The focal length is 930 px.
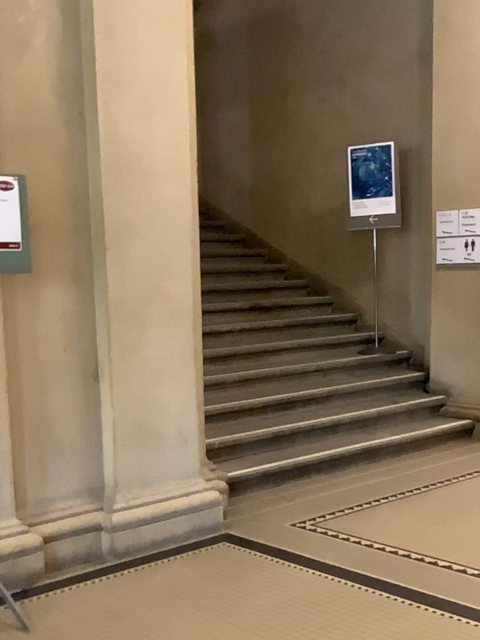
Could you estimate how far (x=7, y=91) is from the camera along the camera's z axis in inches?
167

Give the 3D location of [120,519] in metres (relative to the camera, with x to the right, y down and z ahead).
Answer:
(-0.60, 0.99, 4.54)

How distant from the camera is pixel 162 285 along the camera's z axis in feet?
15.5

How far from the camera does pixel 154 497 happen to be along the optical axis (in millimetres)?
4726

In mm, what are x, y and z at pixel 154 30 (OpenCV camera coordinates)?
(-412, -1394, 4620)

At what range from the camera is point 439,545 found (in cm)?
455

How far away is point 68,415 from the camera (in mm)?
4515

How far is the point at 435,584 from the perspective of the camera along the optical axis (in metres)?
4.01

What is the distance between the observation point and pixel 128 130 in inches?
181

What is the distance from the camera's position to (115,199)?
457 cm

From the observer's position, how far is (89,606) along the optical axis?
12.7ft

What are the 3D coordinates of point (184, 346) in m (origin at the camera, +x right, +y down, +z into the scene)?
(-0.29, 0.14, 4.87)
